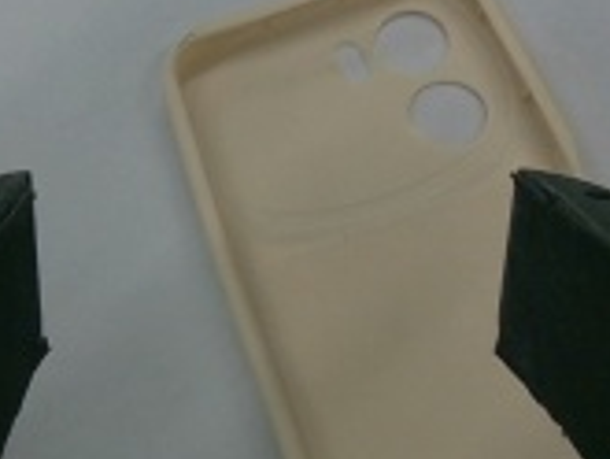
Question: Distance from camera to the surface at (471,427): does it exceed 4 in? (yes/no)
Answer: Yes.

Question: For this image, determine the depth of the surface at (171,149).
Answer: 7.6 in.

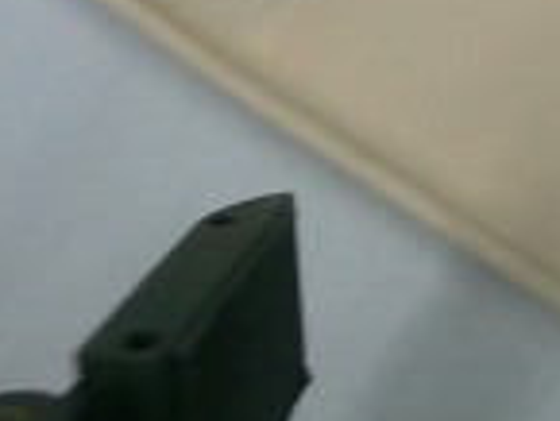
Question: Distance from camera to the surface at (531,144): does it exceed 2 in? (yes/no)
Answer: Yes.

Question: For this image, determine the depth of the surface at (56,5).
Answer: 6.7 in.

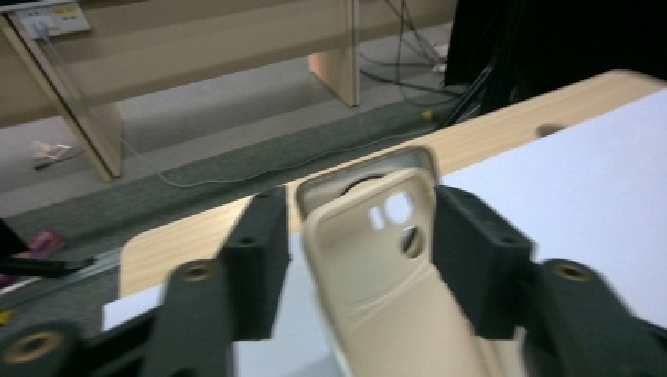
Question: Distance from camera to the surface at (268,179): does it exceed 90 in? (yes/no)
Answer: No.

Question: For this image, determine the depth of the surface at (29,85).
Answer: 47.5 in.

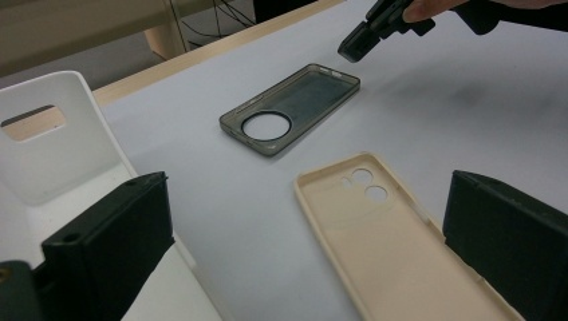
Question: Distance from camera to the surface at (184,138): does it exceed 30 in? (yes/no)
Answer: No.

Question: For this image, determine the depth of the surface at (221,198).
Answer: 9.8 in.

